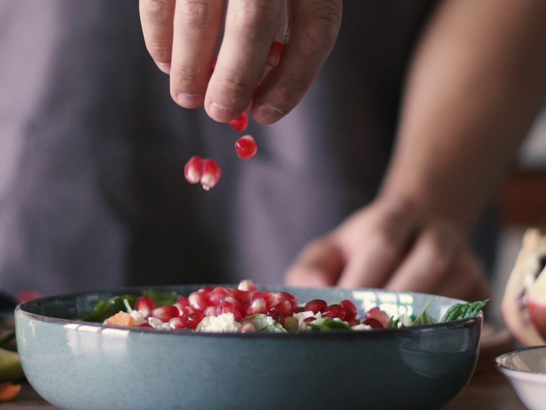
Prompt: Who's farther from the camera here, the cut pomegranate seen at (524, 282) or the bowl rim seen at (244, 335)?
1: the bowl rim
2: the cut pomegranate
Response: 2: the cut pomegranate

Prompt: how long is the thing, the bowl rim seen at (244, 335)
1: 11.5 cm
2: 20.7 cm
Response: 2: 20.7 cm

